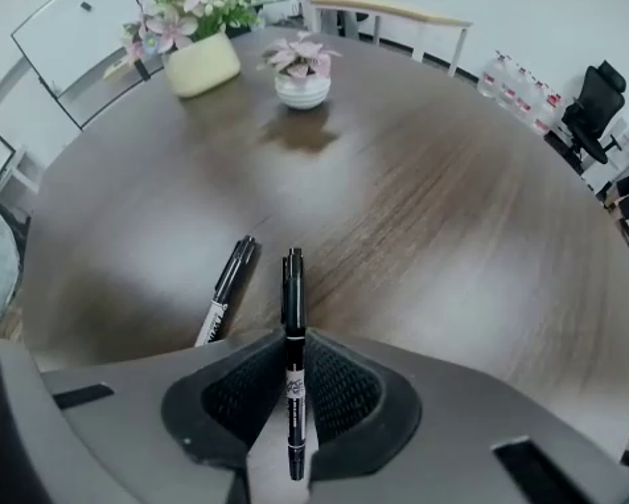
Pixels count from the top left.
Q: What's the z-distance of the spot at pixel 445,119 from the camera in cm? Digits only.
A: 19.2
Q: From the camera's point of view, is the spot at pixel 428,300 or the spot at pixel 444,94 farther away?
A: spot at pixel 444,94
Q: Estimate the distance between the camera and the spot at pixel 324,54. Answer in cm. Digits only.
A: 13.7
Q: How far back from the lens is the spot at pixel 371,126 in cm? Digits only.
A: 18.6
